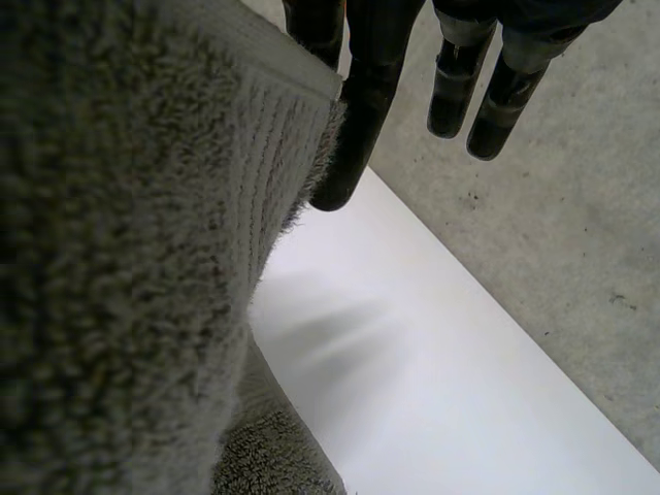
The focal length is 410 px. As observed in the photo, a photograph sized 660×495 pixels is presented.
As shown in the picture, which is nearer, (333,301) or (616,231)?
(333,301)

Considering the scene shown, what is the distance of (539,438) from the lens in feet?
1.313

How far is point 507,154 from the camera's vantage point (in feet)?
1.723

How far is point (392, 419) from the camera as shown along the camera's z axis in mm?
332

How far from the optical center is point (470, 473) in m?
0.336

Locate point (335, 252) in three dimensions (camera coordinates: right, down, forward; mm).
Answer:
(10, 8, 429)

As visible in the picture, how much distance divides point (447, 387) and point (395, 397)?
0.068 meters

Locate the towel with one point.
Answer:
(134, 258)

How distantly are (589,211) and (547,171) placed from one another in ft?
0.224

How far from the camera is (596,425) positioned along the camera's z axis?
46.0 cm

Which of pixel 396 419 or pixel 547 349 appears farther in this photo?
pixel 547 349

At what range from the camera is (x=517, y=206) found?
0.523 meters

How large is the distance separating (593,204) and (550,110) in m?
0.125

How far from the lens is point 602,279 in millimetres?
475

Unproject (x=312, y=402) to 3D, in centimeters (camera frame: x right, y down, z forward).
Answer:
(-1.0, 12.1, 30.9)

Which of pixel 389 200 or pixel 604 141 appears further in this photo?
pixel 389 200

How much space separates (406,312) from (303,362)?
0.471 feet

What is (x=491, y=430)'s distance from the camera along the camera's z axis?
377 mm
